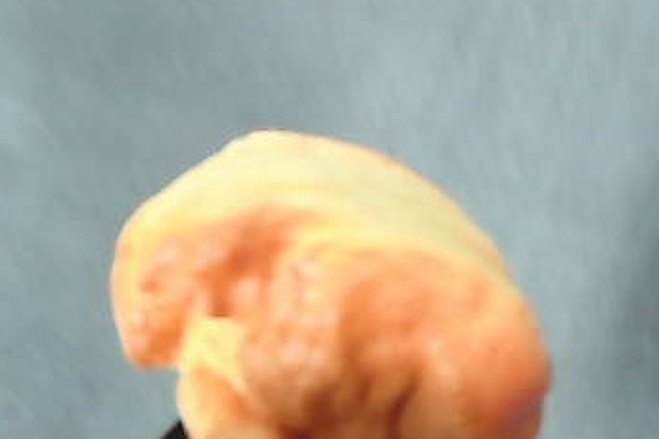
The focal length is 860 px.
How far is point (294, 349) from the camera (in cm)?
7.7
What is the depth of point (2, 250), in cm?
34.5
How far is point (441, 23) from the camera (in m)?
0.31
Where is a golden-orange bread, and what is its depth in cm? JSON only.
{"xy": [347, 328], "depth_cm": 7.8}
